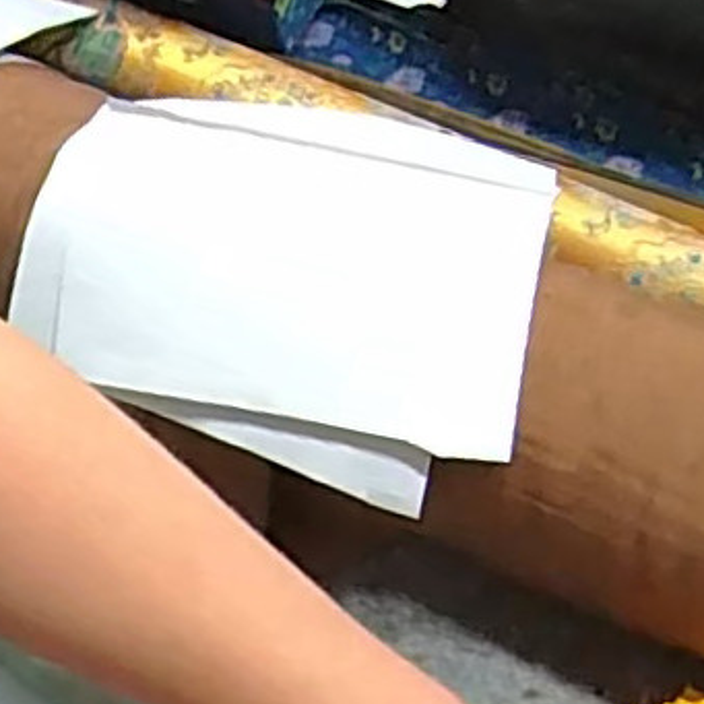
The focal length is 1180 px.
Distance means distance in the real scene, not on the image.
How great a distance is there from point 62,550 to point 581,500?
0.199m

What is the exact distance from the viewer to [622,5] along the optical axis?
605mm

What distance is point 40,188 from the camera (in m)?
0.550

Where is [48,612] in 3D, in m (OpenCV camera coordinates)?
(-0.089, 0.076, 0.357)

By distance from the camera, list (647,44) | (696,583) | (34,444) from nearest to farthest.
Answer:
(34,444), (696,583), (647,44)

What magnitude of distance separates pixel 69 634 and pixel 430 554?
0.201 metres

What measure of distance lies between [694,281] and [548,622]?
6.61 inches

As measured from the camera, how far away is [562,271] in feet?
1.671

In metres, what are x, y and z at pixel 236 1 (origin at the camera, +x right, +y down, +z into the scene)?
(-0.067, -0.205, 0.683)

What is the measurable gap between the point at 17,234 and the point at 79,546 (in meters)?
0.241

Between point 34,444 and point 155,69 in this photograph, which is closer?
point 34,444

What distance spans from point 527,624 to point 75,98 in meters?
0.328

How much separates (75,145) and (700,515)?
0.322m

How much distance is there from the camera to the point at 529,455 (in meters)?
0.458

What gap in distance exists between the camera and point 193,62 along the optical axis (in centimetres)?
65.7

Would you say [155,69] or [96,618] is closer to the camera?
[96,618]

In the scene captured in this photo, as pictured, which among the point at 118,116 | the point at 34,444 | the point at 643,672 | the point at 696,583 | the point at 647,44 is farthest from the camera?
the point at 647,44

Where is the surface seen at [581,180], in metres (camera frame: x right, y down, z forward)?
(0.117, -0.087, 0.593)

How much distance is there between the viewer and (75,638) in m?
0.361

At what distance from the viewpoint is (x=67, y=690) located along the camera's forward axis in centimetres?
49.6

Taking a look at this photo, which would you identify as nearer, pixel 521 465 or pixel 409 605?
pixel 521 465

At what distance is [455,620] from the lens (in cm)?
52.9

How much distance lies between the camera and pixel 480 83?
0.677m
